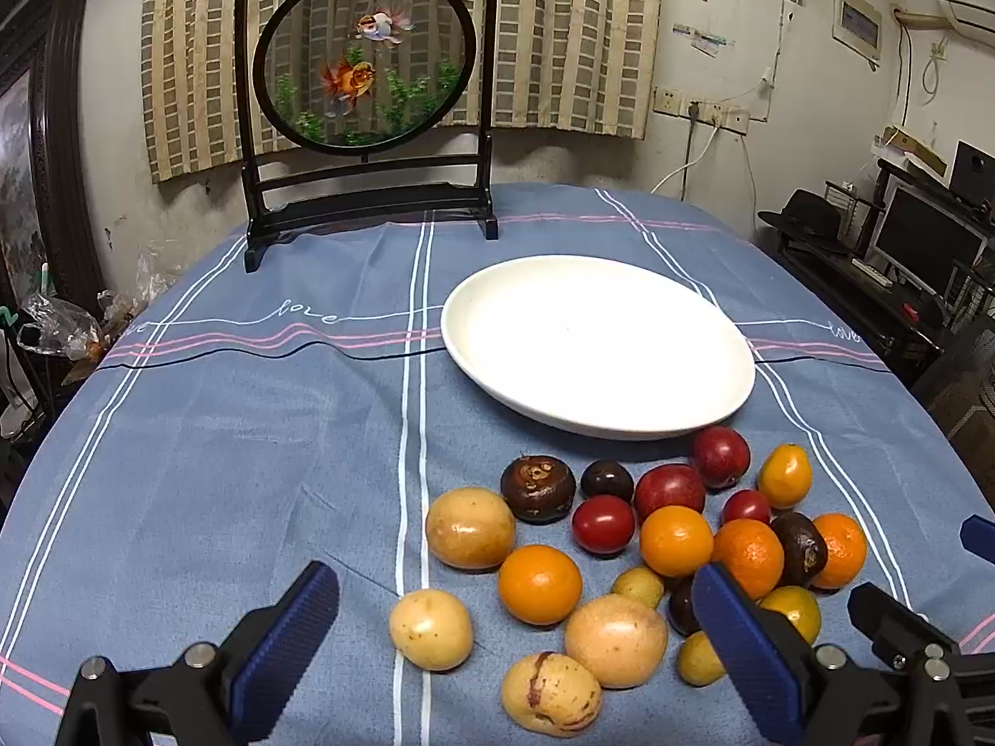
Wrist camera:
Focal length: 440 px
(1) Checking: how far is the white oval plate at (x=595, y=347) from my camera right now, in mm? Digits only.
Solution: 359
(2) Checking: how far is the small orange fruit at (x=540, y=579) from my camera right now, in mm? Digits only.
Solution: 186
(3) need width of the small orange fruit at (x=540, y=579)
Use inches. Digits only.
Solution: 1.5
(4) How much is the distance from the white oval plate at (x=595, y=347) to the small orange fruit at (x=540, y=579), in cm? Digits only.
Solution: 22.9
